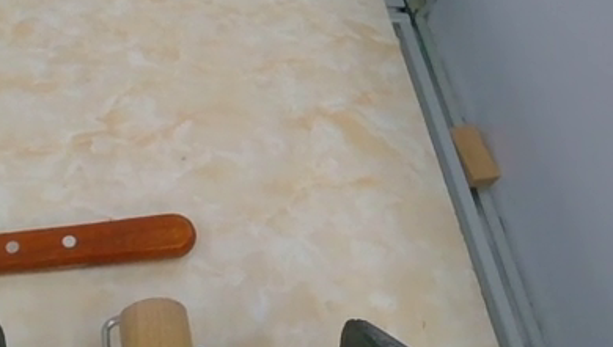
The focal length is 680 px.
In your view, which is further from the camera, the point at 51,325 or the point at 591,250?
the point at 591,250

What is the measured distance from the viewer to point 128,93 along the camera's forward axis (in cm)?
44.8

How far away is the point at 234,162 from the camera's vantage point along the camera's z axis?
0.44 m

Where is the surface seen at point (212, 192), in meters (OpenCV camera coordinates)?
(-0.059, 0.012, 0.422)

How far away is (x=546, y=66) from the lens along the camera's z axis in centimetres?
50.2

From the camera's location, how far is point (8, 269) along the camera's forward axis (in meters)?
0.34

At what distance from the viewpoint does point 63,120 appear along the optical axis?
1.380ft

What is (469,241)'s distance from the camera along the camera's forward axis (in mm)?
482

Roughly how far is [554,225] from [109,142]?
302mm

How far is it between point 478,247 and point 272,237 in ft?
0.49

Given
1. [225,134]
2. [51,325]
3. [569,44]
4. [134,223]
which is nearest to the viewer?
[51,325]

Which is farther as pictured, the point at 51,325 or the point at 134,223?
the point at 134,223

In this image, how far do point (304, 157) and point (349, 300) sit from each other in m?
0.10

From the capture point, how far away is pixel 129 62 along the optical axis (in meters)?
0.46

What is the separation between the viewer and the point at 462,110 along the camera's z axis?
0.59 meters

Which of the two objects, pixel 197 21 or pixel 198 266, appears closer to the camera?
pixel 198 266

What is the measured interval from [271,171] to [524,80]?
0.20m

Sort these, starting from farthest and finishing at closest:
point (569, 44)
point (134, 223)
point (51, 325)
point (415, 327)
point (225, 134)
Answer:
point (569, 44)
point (225, 134)
point (415, 327)
point (134, 223)
point (51, 325)

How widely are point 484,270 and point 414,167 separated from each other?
0.272ft

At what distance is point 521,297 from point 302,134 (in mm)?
189

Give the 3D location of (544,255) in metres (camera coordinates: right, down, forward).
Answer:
(0.161, 0.058, 0.496)

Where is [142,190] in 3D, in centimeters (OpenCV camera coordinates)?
(-10.1, 1.0, 40.8)

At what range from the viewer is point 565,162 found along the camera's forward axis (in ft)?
1.59
